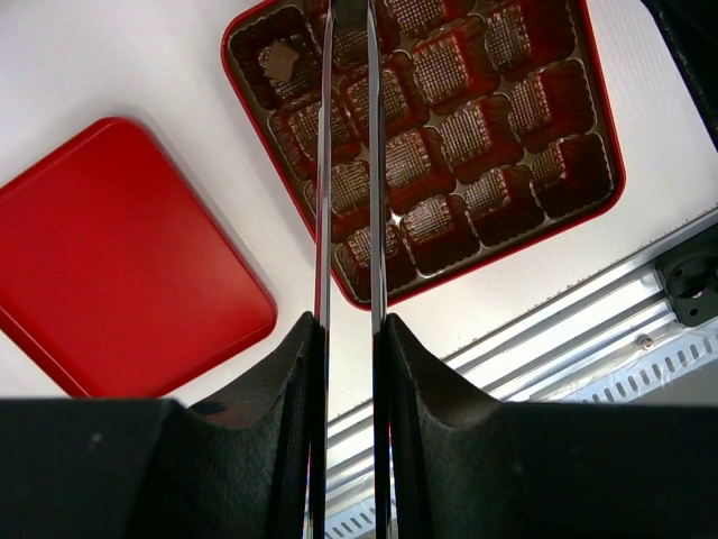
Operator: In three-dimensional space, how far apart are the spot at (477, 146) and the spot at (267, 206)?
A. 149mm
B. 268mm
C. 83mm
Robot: A. 149mm
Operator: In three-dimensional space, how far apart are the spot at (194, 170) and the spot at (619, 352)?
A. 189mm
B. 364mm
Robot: B. 364mm
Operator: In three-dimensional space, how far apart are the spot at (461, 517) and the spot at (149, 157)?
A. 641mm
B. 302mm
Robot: B. 302mm
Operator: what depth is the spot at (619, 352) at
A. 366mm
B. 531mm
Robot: A. 366mm
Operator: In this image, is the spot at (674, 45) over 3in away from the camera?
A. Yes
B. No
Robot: A. Yes
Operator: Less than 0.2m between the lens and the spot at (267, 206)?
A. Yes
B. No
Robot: B. No
